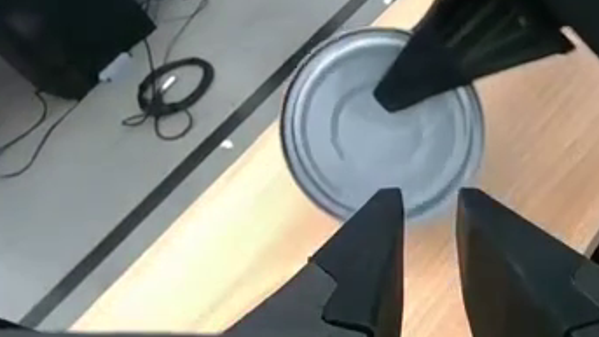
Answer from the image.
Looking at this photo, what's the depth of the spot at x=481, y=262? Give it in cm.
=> ~8.5 cm.
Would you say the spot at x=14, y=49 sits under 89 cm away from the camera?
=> No.
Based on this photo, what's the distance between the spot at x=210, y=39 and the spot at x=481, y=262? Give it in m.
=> ~2.151 m.
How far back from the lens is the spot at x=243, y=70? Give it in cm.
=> ~194.4 cm.
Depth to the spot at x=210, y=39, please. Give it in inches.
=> ~84.5 in.
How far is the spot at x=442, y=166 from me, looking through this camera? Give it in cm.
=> ~24.4 cm.
